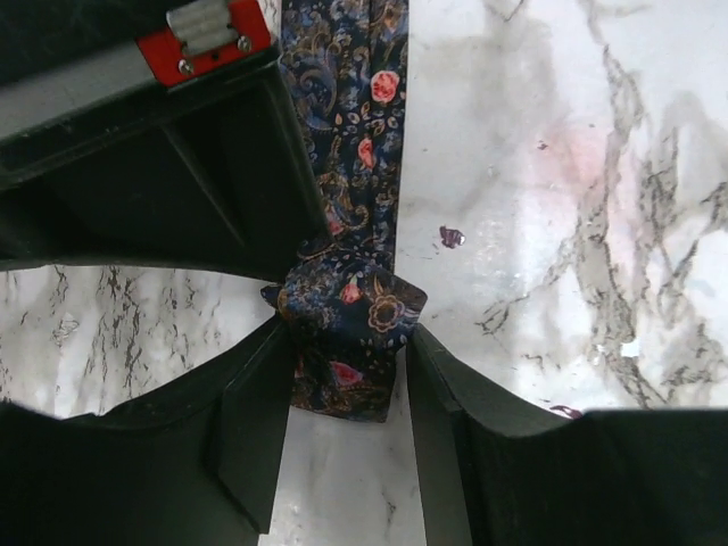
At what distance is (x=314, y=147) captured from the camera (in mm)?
155

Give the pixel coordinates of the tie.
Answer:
(348, 298)

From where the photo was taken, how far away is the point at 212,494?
6.1 cm

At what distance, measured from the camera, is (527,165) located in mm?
166

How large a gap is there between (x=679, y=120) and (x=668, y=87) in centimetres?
1.4

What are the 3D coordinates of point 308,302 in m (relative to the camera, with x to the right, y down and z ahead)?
(-0.016, 0.006, 0.120)

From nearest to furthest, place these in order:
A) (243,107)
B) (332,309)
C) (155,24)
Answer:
(155,24)
(243,107)
(332,309)

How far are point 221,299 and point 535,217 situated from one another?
118 millimetres

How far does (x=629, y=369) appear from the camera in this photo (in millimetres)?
159

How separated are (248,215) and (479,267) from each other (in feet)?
0.282

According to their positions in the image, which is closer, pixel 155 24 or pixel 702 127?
pixel 155 24

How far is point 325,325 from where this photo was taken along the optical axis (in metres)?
0.119

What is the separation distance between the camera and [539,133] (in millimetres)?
168

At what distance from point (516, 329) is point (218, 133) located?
0.388ft

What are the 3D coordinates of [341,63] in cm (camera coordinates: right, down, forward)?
(-0.9, -7.6, 15.7)

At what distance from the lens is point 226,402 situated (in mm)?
80

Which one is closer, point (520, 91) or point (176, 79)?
point (176, 79)

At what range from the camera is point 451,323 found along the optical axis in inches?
6.28
